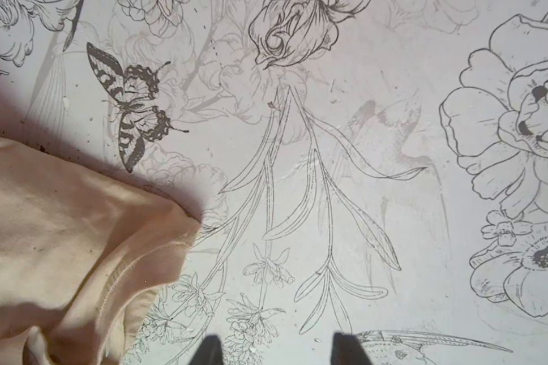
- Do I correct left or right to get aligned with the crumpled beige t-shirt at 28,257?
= left
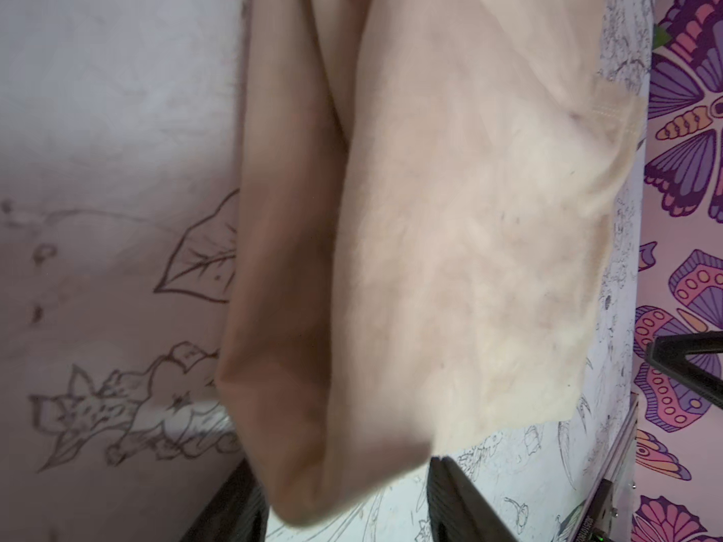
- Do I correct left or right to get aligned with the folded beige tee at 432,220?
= right
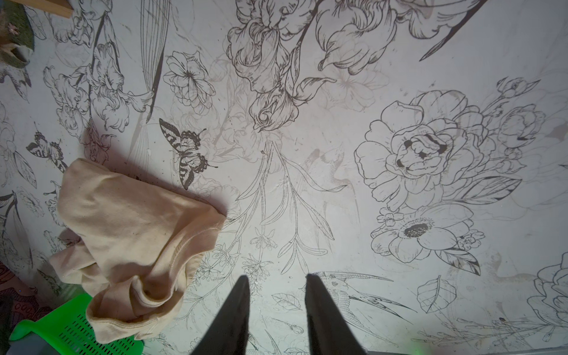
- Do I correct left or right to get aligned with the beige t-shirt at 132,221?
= left
